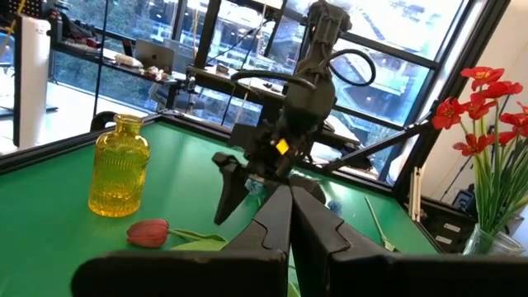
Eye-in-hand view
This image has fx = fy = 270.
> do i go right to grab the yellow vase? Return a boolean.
False
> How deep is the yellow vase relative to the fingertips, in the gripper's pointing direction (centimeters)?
21.1 centimetres.
